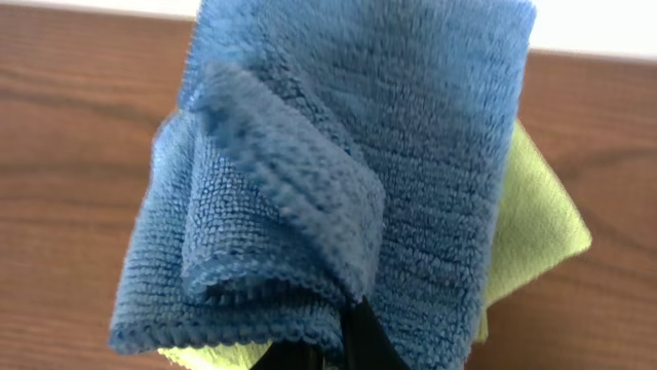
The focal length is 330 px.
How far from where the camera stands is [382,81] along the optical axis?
0.12 metres

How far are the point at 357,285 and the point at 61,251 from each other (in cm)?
21.7

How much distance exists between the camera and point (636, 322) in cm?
19.2

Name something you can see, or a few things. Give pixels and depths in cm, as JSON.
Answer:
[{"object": "blue cloth", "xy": [411, 153], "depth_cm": 12.1}, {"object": "green cloth", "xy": [539, 226], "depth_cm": 12.9}]

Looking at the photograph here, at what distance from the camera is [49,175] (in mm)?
222

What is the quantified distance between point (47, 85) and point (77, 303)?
0.521 feet

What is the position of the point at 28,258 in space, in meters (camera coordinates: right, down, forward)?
(-0.191, 0.046, 0.207)

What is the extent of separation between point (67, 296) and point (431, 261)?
218 millimetres

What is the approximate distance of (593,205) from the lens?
21.0 cm

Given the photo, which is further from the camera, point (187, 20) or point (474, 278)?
point (187, 20)

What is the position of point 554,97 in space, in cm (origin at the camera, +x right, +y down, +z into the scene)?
(15.6, -6.2, 23.1)

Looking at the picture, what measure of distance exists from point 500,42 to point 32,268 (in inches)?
11.17

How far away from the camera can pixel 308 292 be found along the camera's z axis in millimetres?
80

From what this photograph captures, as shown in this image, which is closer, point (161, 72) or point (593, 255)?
point (593, 255)

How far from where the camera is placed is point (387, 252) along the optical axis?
115mm

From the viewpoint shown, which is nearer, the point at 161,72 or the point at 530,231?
the point at 530,231

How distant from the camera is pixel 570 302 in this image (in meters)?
0.20

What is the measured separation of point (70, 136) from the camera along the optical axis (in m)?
0.23
